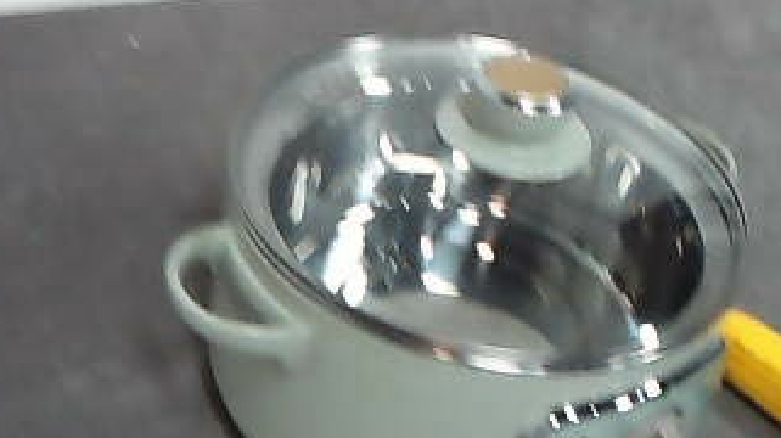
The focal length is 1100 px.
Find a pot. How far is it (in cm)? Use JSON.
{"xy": [475, 254], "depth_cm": 62.1}
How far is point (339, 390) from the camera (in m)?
0.441
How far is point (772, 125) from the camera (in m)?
0.869
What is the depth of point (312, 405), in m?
0.455
